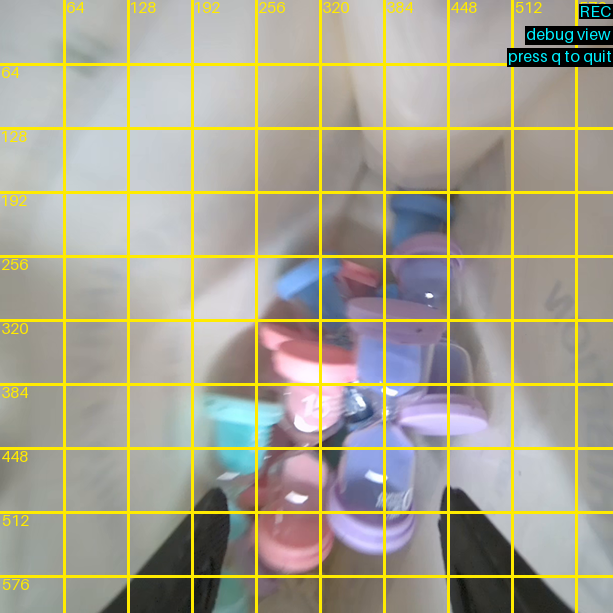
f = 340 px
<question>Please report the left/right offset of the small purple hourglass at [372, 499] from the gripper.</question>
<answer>11 mm to the right</answer>
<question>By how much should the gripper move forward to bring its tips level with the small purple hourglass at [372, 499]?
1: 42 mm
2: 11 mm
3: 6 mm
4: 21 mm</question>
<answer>1</answer>
